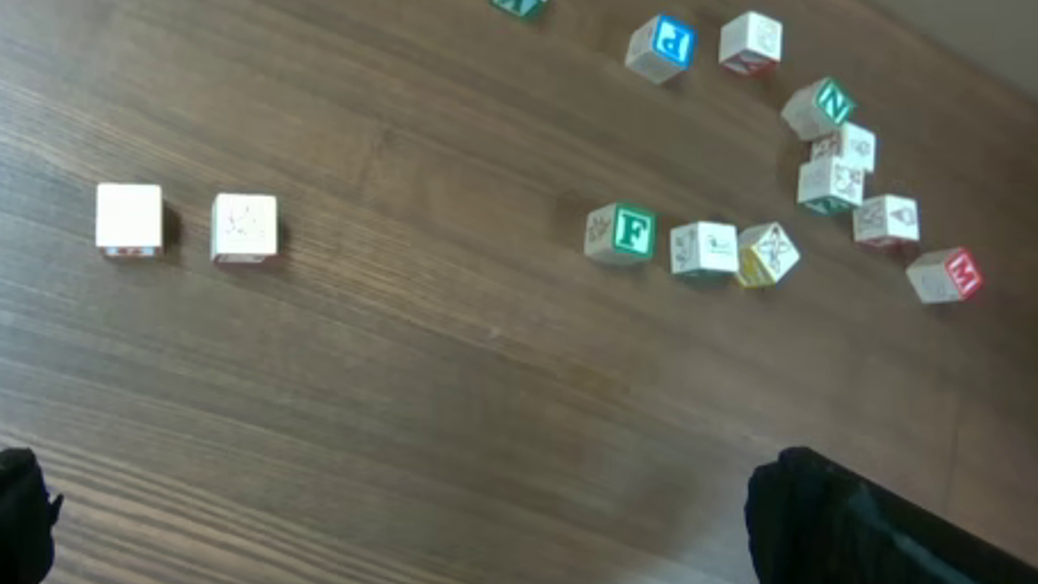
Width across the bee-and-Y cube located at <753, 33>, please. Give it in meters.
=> 0.040 metres.
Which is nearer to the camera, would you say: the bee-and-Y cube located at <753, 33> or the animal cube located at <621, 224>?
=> The animal cube.
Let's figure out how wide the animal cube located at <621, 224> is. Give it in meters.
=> 0.039 metres.
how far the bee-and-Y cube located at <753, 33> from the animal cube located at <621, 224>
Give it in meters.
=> 0.188 metres.
